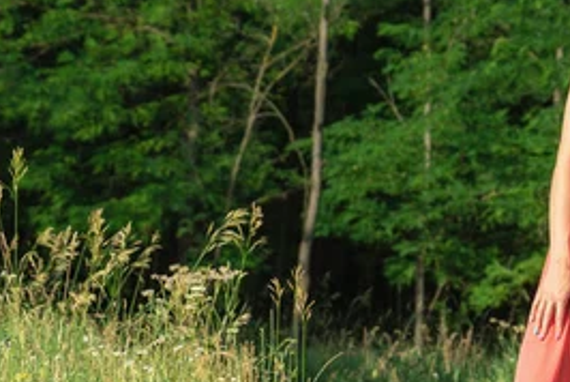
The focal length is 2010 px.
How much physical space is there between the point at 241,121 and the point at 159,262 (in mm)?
3409

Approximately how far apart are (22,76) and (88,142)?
1.91 metres

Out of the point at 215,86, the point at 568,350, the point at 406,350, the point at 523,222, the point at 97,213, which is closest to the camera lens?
the point at 568,350

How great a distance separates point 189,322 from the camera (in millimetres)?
7649

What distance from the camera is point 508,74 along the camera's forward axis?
73.5 feet

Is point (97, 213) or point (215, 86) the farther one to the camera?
point (215, 86)

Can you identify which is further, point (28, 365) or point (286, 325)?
point (286, 325)

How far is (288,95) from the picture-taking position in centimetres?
3070

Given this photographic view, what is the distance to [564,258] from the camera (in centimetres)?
572

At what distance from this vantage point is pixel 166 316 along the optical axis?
7.60 m

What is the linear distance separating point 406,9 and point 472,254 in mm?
5894

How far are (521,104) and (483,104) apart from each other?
1996mm

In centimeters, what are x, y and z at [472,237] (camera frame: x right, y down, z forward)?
(225, 55, 2407)

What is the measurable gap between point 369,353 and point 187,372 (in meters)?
8.59

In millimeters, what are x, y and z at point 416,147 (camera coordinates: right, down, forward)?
(1553, -519, 23713)

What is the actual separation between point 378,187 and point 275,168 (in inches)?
110

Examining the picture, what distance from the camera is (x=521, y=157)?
904 inches

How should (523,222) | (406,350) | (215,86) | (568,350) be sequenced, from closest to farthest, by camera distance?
(568,350) < (406,350) < (523,222) < (215,86)

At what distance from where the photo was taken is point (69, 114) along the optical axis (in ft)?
79.3

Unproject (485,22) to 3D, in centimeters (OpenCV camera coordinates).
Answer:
(229, -192, 2302)

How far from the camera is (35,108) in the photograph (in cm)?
2438

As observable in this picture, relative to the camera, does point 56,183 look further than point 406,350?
Yes

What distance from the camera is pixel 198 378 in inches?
291
